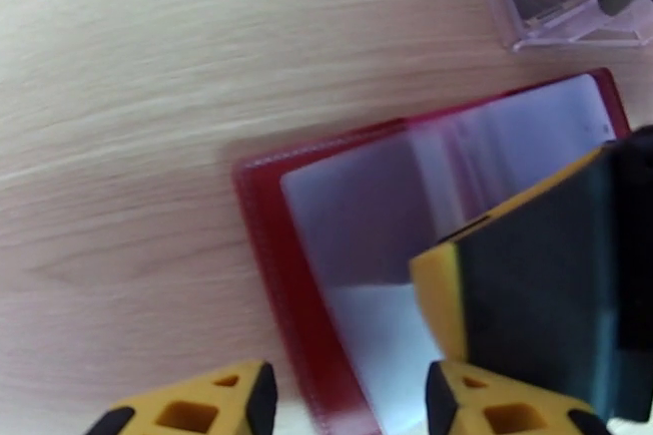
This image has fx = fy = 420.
Question: Could you tell me how far to the left or right the pale card @ [382, 359] is from the fingers in centimeters?
Answer: Probably 1.1 centimetres right.

Question: Could you tell me how far to the left or right the card holder @ [271, 278] is from the fingers in centimeters?
Answer: Probably 2.6 centimetres left.

